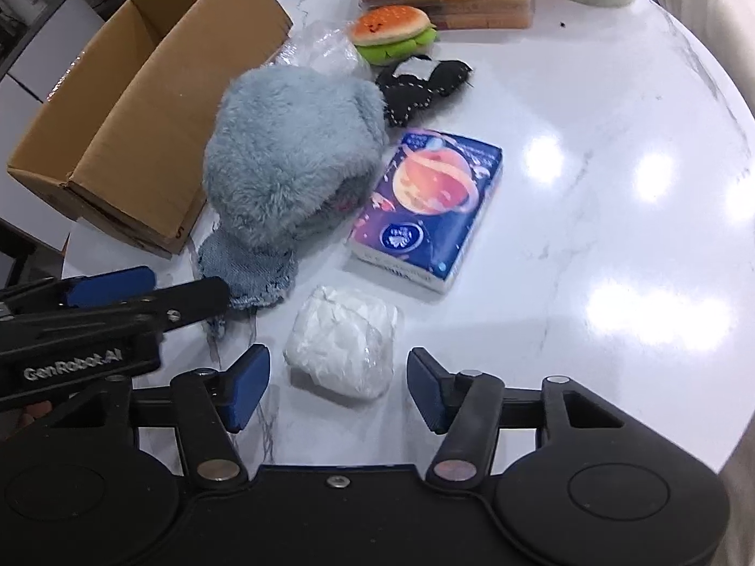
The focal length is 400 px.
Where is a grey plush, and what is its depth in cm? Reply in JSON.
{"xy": [298, 142], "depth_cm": 16.4}
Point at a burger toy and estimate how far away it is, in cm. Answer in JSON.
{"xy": [394, 33], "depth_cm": 22.5}
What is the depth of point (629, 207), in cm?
16.2
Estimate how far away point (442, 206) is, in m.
0.17
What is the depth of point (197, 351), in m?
0.22
